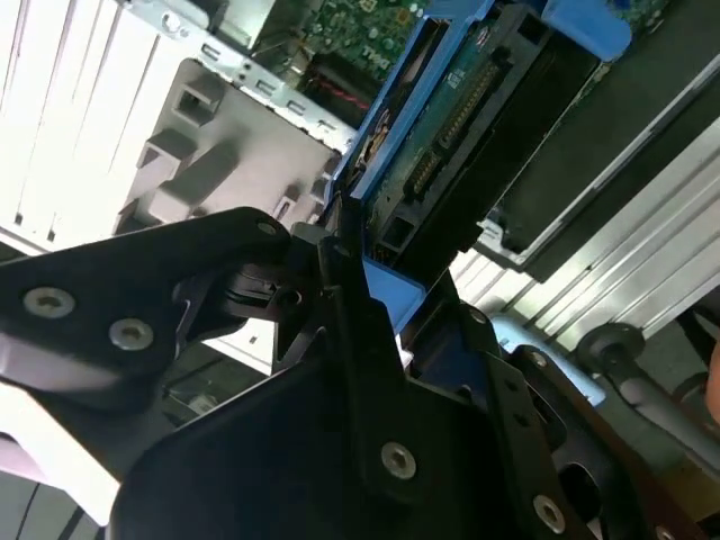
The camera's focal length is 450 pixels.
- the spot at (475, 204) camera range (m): 0.12
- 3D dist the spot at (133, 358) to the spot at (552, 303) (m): 0.56
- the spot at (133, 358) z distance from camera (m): 0.07
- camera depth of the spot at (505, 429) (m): 0.08
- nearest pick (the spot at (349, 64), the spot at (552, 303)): spot at (349, 64)
